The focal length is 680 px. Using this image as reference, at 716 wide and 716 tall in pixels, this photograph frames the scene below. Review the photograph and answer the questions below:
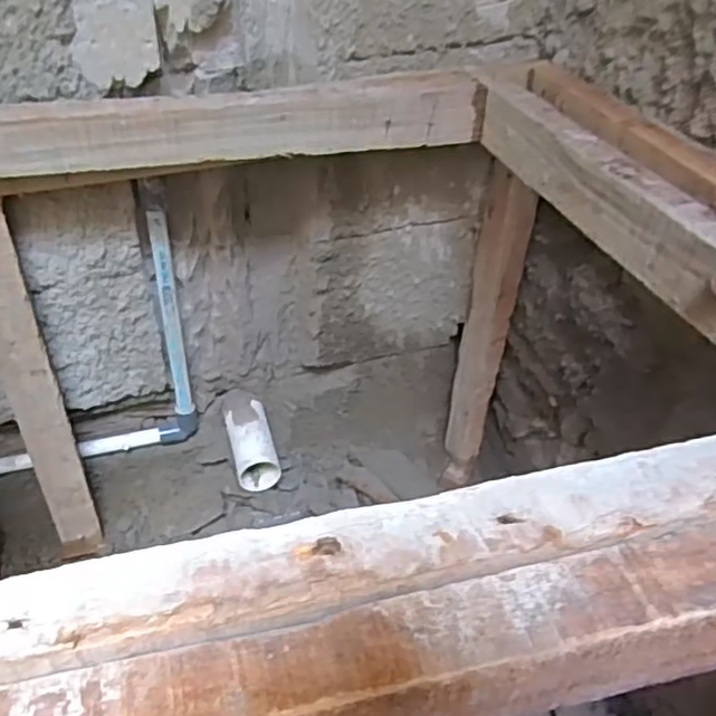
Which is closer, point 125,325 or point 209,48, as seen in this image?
point 209,48

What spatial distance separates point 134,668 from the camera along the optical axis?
0.229 m

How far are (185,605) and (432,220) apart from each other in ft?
2.361

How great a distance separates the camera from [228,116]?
642mm

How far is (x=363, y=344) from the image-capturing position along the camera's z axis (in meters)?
0.980

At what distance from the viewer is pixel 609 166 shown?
56.6 cm

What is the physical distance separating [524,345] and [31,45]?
673 mm

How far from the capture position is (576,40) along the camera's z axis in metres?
0.749

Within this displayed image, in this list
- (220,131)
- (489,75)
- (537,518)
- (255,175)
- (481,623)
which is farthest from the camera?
(255,175)

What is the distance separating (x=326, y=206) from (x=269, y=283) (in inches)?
5.60

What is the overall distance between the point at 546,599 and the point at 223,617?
12.2 centimetres

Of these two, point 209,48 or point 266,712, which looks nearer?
point 266,712

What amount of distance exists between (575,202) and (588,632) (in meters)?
0.424

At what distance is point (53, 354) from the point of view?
0.819 m

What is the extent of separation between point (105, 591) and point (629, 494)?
217mm

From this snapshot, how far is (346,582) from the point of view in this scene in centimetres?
25.7

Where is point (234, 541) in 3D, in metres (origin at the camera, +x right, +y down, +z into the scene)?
(-0.050, 0.074, 0.265)

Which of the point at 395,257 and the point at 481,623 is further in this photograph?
the point at 395,257

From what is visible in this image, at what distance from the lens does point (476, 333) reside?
3.156ft

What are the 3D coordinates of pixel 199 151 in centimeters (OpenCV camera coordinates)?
(-15.3, -19.5, 65.1)

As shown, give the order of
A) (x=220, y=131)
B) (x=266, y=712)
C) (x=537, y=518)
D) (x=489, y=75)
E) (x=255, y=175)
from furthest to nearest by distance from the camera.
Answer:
(x=255, y=175)
(x=489, y=75)
(x=220, y=131)
(x=537, y=518)
(x=266, y=712)

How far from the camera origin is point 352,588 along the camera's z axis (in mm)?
256

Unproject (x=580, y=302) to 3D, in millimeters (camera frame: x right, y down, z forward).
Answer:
(238, -58, 788)
